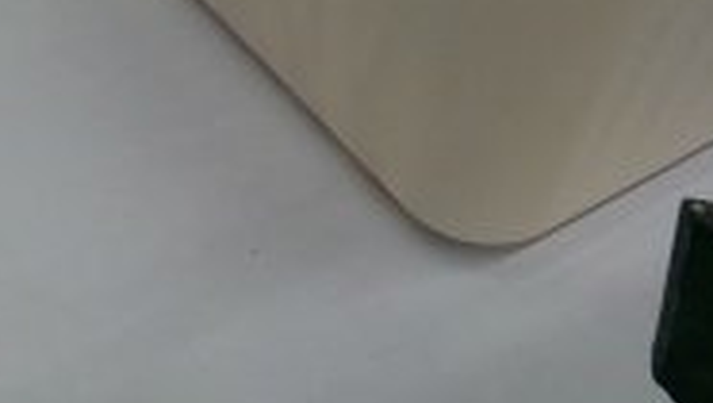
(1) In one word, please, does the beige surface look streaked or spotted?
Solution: Streaked
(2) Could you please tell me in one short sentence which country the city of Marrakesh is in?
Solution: Marrakesh is in Morocco.
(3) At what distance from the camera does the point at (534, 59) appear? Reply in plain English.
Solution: Maybe 5.9 inches.
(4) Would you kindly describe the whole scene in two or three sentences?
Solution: A beige, flat-looking object with a rounded corner extends into the top of the view, resting over a plain pale grey surface. A dark piece, probably part of the gripper, is visible at the lower right edge. The image is rather soft and blurry.
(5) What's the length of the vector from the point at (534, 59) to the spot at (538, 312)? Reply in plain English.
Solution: They're about 2.6 inches apart.
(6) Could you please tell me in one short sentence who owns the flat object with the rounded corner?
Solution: I'm afraid the photo can't tell me who owns it.
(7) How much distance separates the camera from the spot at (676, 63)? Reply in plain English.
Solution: Depth: 6.7 inches.
